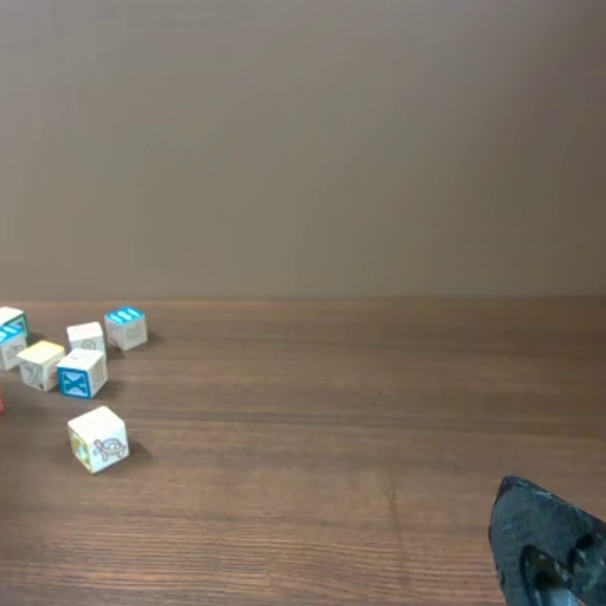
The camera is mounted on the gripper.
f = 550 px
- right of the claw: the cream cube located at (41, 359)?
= No.
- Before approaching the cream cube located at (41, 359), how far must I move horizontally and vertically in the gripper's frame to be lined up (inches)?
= 6.4 left, 6.6 down
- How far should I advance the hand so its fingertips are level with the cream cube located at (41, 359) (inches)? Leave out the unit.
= 13.1
